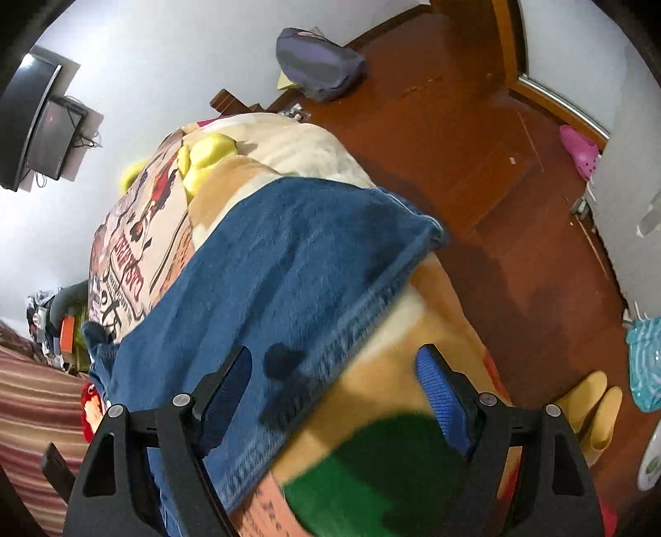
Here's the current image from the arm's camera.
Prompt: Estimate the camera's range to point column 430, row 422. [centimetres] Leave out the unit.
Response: 9.0

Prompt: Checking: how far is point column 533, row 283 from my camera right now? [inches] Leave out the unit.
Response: 19.3

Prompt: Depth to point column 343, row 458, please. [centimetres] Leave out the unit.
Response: 9.5

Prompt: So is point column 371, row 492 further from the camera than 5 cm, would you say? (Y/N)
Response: Y

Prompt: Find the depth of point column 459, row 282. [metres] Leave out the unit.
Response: 0.595

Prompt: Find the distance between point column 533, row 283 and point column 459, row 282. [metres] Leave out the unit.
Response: 0.206

